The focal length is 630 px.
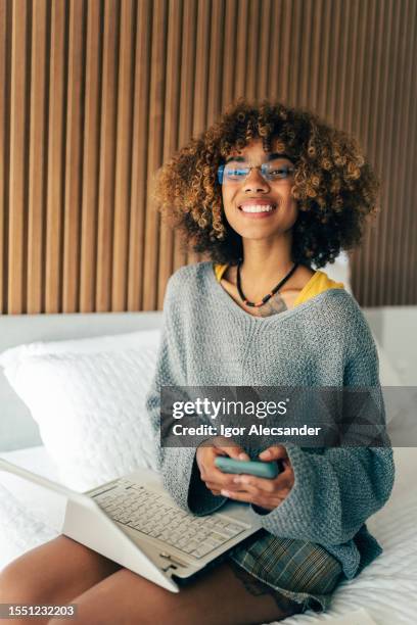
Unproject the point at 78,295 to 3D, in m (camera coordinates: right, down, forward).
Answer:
(-0.37, -0.05, 1.78)

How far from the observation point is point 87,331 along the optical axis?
1.75 meters

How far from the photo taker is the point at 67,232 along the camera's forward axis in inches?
67.7

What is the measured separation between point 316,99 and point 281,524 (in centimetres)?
178

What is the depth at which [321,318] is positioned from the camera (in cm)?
107

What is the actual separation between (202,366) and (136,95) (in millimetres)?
977

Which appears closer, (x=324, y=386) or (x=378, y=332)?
(x=324, y=386)

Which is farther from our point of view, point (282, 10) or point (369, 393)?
point (282, 10)

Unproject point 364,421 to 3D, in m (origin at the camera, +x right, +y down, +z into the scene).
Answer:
(0.26, 0.18, 1.04)

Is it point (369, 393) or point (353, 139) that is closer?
point (369, 393)

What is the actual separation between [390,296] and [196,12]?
4.62ft

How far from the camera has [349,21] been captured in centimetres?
236

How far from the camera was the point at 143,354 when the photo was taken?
164cm

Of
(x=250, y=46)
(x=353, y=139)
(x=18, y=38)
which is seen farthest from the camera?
(x=250, y=46)

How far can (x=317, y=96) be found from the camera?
7.54 ft

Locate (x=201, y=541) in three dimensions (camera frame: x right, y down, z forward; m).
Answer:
(-0.01, 0.35, 0.94)

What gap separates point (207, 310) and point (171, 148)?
0.85 metres

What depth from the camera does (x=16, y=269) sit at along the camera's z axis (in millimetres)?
1637

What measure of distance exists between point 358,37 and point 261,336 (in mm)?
1741

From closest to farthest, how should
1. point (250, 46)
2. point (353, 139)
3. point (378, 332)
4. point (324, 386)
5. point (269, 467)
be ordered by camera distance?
point (269, 467), point (324, 386), point (353, 139), point (250, 46), point (378, 332)

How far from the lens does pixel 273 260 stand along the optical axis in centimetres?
120

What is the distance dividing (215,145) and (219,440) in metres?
0.59

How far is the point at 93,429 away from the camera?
1.38m
